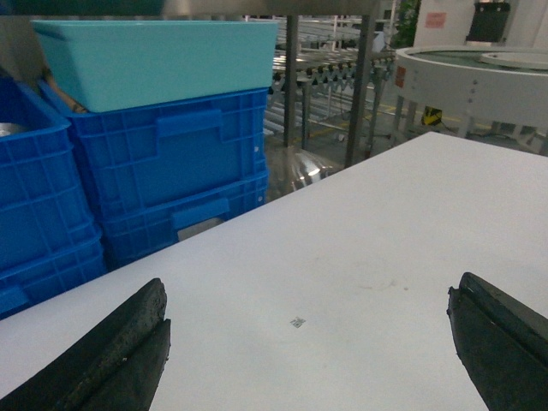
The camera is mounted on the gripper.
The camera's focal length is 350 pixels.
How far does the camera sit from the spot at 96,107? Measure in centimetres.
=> about 43.9 cm
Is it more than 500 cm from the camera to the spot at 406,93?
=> nope
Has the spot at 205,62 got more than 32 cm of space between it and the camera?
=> yep
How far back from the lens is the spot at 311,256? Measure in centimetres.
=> about 52.9 cm
